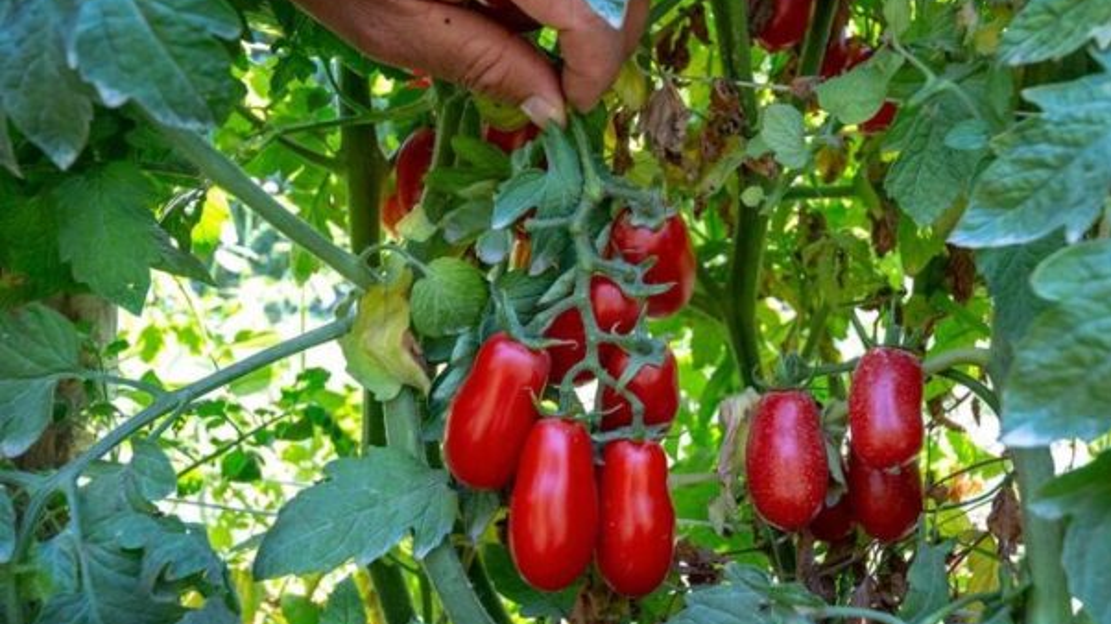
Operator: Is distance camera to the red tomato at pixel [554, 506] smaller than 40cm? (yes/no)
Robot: no
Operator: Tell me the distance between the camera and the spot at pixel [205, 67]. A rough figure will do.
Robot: 72cm
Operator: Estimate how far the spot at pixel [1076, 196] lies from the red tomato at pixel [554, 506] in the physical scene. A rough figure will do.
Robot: 28cm
